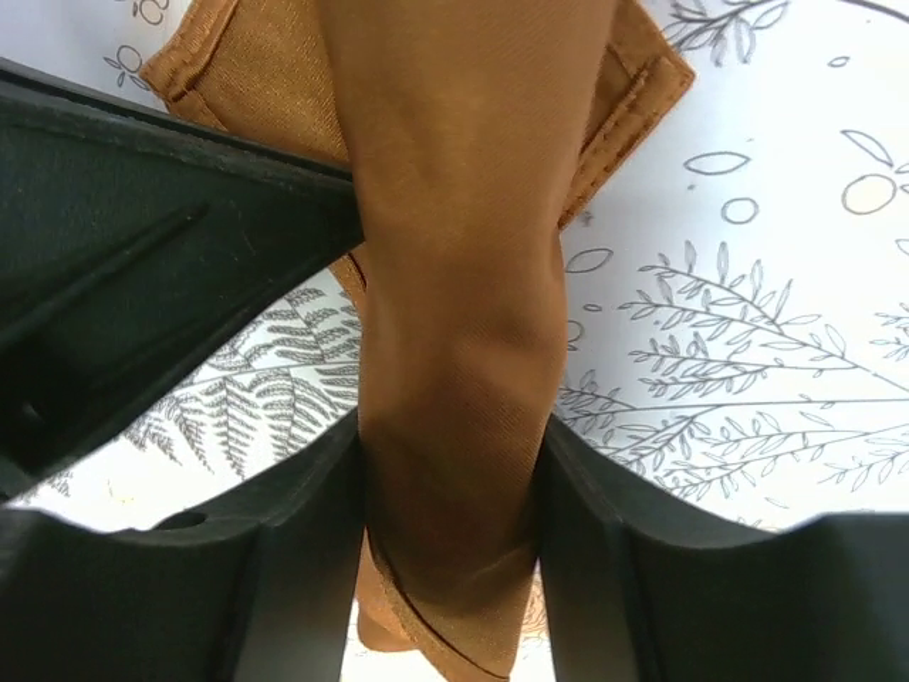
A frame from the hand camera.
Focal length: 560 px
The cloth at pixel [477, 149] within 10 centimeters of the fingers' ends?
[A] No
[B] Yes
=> B
